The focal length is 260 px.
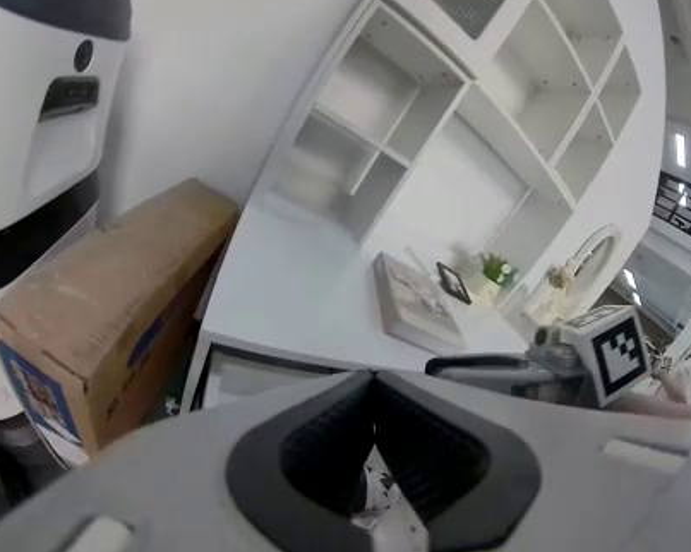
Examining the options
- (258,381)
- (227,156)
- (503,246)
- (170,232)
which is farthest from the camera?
(503,246)

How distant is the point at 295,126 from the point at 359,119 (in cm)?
31.5

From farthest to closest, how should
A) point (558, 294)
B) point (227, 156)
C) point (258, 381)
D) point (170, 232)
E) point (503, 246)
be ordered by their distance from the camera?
point (558, 294) → point (503, 246) → point (227, 156) → point (170, 232) → point (258, 381)

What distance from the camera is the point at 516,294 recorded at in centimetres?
136.5

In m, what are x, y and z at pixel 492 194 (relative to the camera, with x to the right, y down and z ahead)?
(0.616, -0.335, 0.939)

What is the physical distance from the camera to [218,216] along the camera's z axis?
2.015 ft

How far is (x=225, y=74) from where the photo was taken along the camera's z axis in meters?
0.56

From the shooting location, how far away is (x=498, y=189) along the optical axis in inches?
36.54

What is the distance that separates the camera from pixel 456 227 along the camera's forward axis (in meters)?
1.00

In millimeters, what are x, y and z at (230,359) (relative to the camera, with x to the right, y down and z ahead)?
(-179, 131, 386)

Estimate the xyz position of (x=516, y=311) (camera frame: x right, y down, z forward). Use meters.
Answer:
(1.081, 0.247, 1.438)

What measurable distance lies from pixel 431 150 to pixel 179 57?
83.6cm

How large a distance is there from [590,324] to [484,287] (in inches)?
33.32

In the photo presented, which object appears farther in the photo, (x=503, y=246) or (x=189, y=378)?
(x=503, y=246)

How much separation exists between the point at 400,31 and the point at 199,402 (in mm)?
787

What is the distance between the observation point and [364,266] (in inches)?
24.10

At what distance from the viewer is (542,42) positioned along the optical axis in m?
0.46

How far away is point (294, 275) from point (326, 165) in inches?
18.91

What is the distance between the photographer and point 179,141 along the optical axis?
0.64 meters

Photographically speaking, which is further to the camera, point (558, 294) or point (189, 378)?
point (558, 294)

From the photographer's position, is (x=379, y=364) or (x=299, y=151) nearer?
(x=379, y=364)

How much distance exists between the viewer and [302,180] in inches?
30.78

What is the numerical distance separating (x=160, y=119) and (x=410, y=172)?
2.390 feet
